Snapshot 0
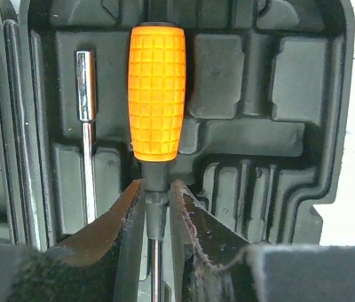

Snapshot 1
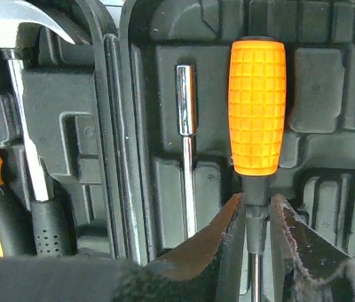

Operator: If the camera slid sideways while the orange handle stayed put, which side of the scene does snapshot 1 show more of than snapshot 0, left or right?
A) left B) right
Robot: A
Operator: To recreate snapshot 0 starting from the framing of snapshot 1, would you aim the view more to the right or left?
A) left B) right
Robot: B
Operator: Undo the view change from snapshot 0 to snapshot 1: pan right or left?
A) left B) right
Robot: B
